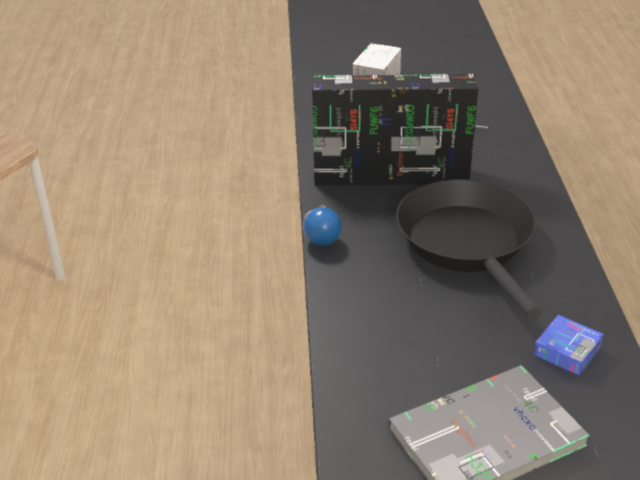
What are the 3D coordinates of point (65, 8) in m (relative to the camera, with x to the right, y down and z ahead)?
(-1.206, -1.097, 4.509)

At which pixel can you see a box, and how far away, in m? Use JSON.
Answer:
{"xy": [568, 344], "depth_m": 1.416}

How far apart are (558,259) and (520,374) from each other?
0.317 meters

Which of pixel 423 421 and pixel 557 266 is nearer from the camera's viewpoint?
pixel 423 421

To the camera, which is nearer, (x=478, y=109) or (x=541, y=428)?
(x=541, y=428)

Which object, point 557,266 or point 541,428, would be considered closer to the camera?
point 541,428

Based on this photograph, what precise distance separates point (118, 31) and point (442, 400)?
11.000 feet

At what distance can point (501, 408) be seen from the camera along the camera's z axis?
1327mm

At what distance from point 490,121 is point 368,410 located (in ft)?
2.833

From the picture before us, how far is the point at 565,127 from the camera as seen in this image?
354.8cm

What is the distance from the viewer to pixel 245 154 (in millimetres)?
3433

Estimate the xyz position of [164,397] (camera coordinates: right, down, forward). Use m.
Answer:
(-0.405, 0.410, 2.480)

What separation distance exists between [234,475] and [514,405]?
110.5 cm

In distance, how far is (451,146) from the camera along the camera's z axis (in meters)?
1.764

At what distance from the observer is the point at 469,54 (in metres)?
2.257

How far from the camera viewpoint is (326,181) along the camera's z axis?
1.813 m

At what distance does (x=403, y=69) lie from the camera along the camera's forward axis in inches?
86.63

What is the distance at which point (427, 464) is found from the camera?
1250 mm
